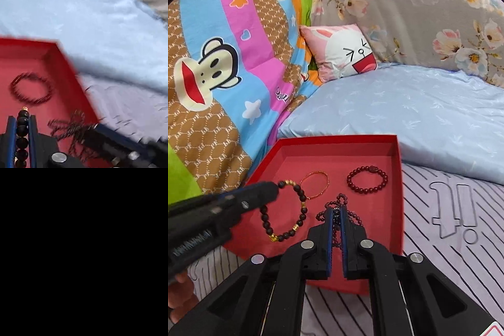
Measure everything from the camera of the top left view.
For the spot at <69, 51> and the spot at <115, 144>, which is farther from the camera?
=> the spot at <69, 51>
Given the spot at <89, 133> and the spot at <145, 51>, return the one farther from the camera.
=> the spot at <145, 51>
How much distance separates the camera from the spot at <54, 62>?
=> 12.2 in
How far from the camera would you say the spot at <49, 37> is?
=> 13.1 in
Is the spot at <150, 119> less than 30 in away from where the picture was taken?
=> yes
